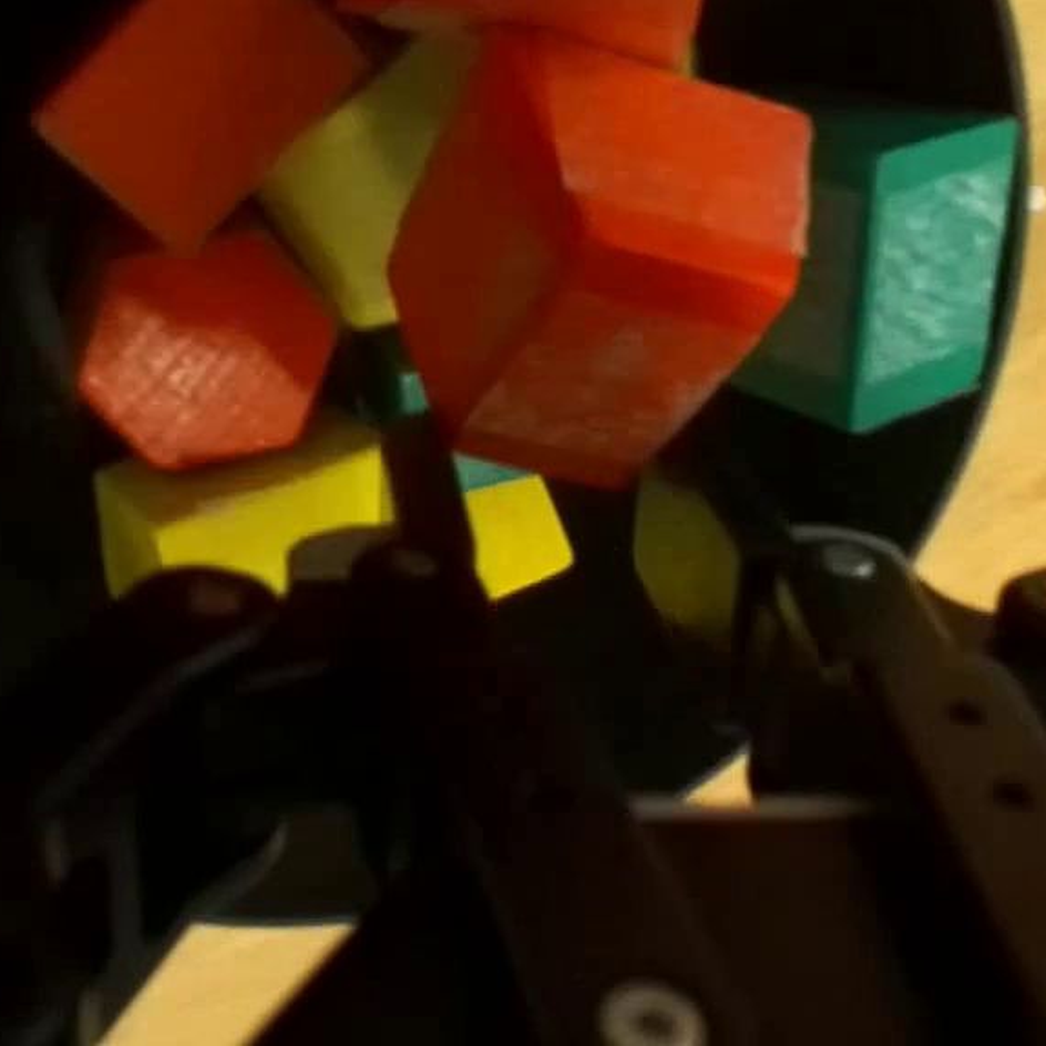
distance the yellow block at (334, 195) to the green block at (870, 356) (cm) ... 7
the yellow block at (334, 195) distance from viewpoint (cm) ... 18
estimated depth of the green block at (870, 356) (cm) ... 17
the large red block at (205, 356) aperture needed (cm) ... 4
